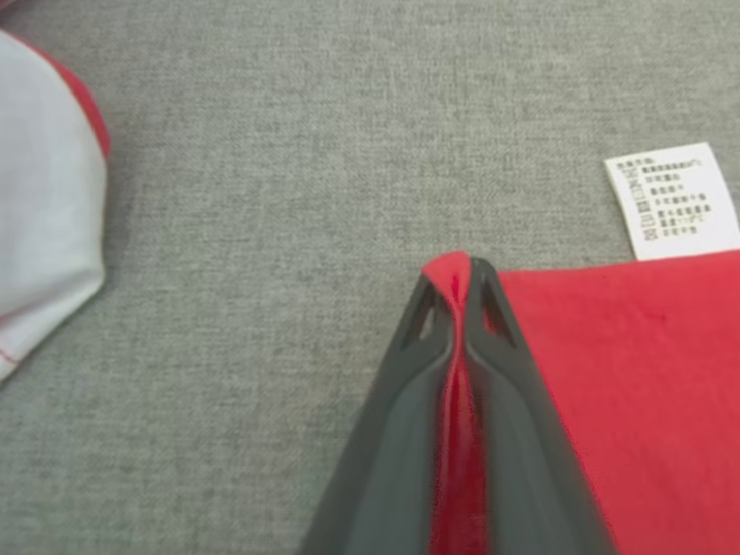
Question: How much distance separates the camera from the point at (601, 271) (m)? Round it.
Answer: 0.10 m.

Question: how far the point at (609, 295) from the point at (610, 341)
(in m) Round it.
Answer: 0.01 m.

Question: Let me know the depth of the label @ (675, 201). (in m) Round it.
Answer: 0.10 m.

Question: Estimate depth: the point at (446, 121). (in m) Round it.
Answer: 0.12 m.

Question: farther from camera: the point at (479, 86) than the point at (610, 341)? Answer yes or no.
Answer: Yes.

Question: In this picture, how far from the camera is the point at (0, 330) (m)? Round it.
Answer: 0.11 m.

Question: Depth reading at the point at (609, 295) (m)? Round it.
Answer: 0.10 m.

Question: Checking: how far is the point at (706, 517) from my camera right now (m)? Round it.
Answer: 0.08 m.

